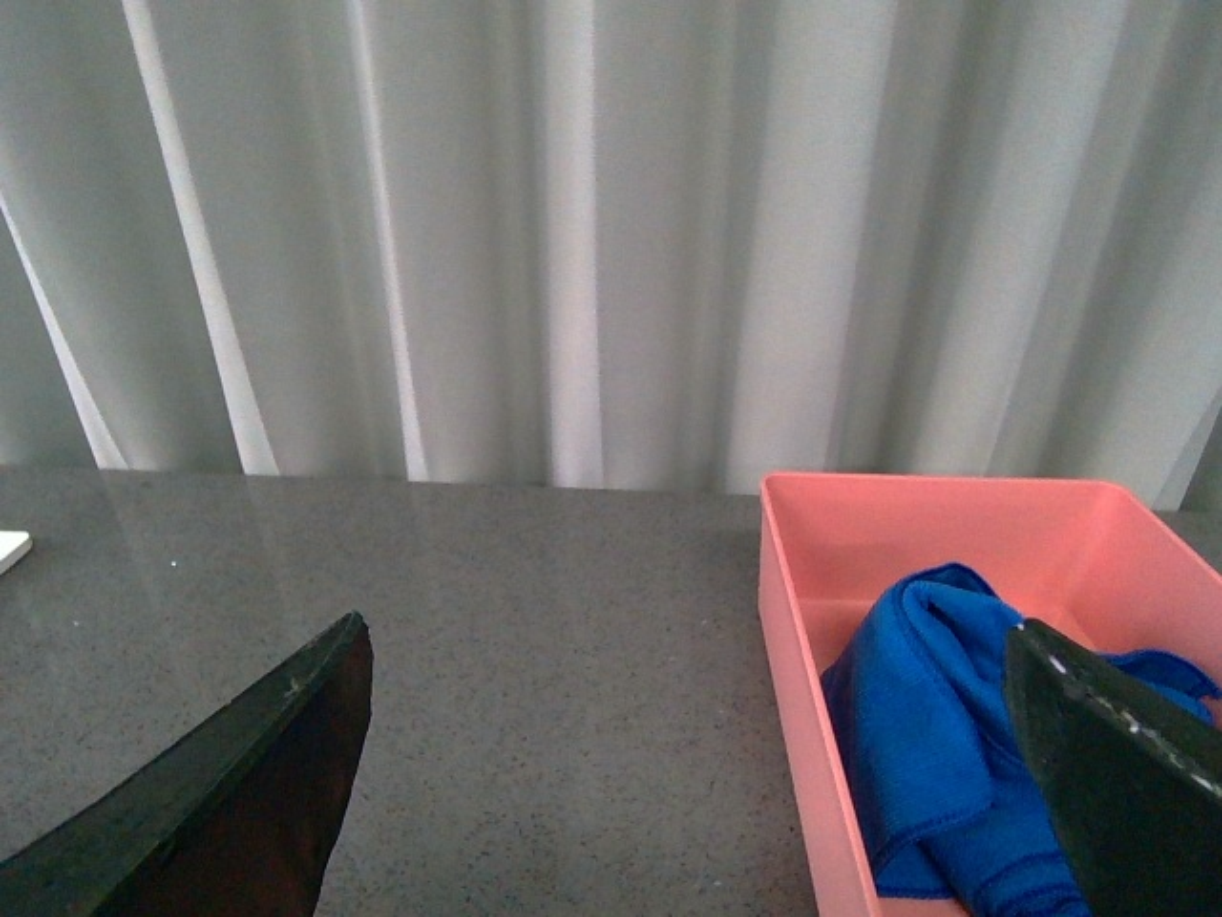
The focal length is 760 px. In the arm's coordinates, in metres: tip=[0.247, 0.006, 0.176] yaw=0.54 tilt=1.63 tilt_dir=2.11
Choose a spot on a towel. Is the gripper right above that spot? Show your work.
Towel: at (940, 734)
Where the gripper would land: below the picture
Gap right in the picture ≈ 0.143 m
Gap up in the picture ≈ 0.182 m
Picture right, in the arm's axes = (cos(yaw), sin(yaw)) = (cos(0.54), sin(0.54)) = (0.858, 0.514)
Picture up, in the arm's axes = (-sin(yaw), cos(yaw)) = (-0.514, 0.858)
Move = gap right * picture right + gap up * picture up = 0.143 * (0.858, 0.514) + 0.182 * (-0.514, 0.858) = (0.029, 0.230) m
New position = tip + move = (0.247, 0.006) + (0.029, 0.230) = (0.276, 0.236) m
Distance to move = sqrt(0.029^2 + 0.230^2) = 0.232 m
Lined up (within 0.02 m)? 0.232 >= 0.02, so no
